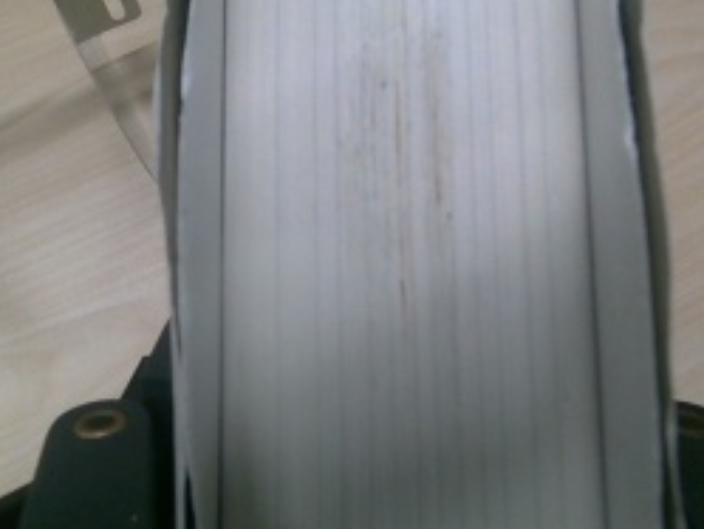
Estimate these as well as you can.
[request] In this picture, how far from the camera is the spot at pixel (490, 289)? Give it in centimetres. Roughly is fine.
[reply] 6 cm, roughly.
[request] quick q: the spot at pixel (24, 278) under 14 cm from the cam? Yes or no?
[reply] No
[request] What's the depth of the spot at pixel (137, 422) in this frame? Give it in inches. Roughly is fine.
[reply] I'd say 3 in.
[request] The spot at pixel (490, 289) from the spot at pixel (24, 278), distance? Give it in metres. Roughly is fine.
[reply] Around 0.27 m, point to point.
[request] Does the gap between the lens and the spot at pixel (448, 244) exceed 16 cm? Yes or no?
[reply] No
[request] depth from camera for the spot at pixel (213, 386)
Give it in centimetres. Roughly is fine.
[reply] Its depth is about 6 cm.
